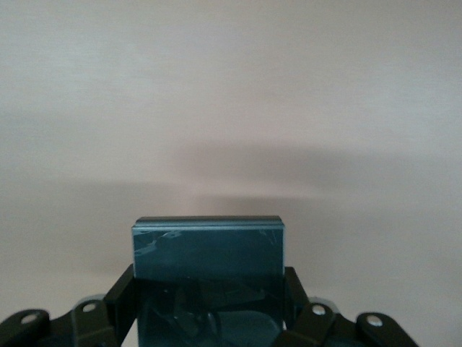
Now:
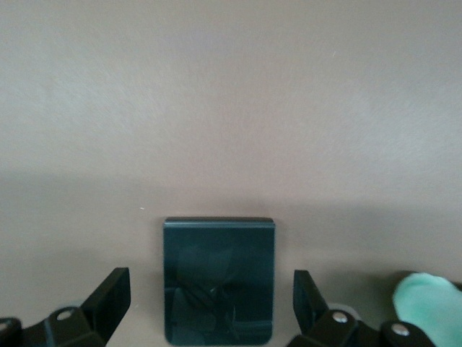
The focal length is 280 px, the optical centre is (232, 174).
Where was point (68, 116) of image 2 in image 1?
[356, 219]
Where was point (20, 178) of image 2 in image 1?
[318, 259]
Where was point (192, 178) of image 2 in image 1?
[430, 256]
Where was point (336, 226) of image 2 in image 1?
out of view
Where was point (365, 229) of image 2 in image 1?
out of view
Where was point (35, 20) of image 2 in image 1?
[343, 154]
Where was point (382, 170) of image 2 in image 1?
out of view
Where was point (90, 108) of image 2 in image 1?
[371, 213]
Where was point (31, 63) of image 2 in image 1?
[336, 183]
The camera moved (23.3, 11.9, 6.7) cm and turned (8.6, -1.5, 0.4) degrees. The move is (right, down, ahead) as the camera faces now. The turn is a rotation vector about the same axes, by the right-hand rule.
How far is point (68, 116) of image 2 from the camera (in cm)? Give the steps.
In image 1: (356, 219)
Lens distortion: small
Corrected for the turn = (356, 219) rotated by (-8.6, 1.5, -0.4) degrees = (370, 263)
Disparity in x = 370 - 68 = 302 px
Pixels from centre = 370 - 232 = 138 px
Depth = (focal length · move right - pixels from centre · move ahead) / disparity = (280 · 23.3 - 138 · 6.7) / 302 = (6524 - 924.6) / 302 = 5599.4 / 302 = 18.5 cm
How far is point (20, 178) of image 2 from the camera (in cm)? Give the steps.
In image 1: (318, 259)
Lens distortion: small
Corrected for the turn = (318, 259) rotated by (-8.6, 1.5, -0.4) degrees = (332, 308)
Disparity in x = 332 - 20 = 312 px
Pixels from centre = 332 - 232 = 100 px
Depth = (focal length · move right - pixels from centre · move ahead) / disparity = (280 · 23.3 - 100 · 6.7) / 312 = (6524 - 670) / 312 = 5854 / 312 = 18.8 cm
